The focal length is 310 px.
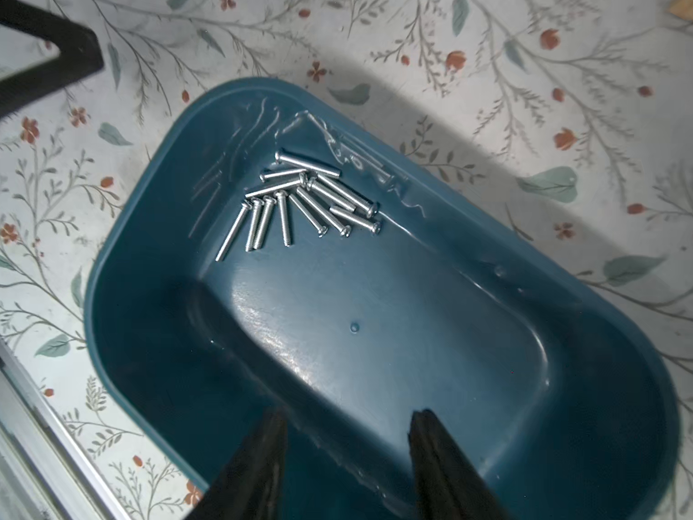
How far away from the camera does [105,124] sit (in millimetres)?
231

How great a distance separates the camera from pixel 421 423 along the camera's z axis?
0.086 meters

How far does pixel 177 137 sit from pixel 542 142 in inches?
7.81

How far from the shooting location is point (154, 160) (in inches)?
5.86

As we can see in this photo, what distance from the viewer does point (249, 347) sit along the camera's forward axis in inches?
8.21

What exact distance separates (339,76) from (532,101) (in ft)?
0.391

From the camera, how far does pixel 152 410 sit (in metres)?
0.154

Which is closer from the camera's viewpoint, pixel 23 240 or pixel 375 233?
pixel 375 233

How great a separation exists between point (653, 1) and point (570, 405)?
214 mm

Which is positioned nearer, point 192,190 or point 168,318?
point 192,190

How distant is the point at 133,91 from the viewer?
0.741ft

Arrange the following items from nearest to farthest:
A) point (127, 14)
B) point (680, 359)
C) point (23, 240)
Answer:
point (680, 359), point (127, 14), point (23, 240)

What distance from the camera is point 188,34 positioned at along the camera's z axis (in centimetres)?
21.7

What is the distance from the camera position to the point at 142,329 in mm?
179

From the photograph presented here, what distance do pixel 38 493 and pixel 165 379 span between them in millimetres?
188

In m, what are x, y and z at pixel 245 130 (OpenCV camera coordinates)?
(-0.056, -0.067, 0.168)

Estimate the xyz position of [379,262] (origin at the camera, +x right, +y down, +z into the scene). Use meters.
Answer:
(0.021, 0.001, 0.192)

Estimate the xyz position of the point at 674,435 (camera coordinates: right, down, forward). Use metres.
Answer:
(0.120, 0.060, 0.111)

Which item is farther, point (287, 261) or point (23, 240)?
point (23, 240)

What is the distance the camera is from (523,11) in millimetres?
177

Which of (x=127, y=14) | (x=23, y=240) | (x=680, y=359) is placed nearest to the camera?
(x=680, y=359)

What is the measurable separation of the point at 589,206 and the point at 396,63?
0.461ft

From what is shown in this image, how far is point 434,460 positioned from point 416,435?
0.059 ft
